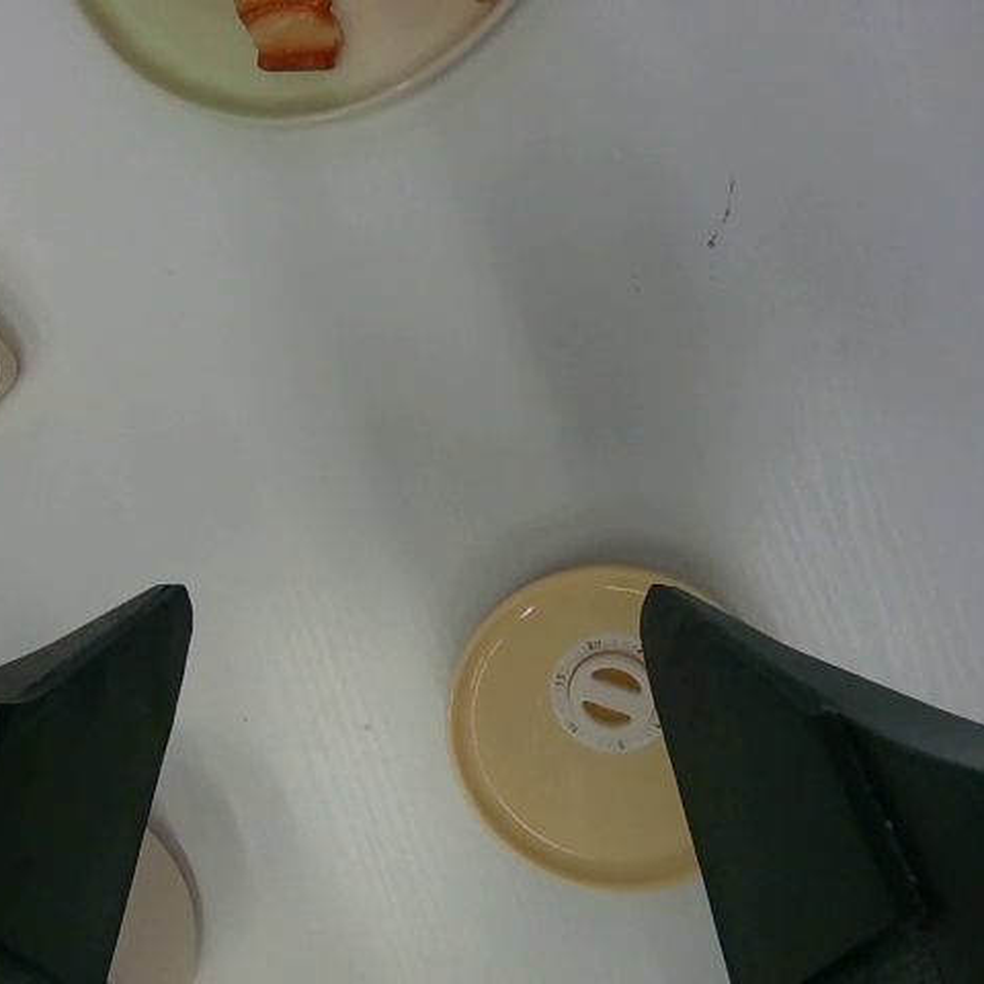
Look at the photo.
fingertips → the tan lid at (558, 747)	15.9 cm
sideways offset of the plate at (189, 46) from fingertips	left: 8.4 cm
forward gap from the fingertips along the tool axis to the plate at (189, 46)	24.0 cm
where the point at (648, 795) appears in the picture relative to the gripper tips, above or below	below
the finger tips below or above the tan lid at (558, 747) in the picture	above
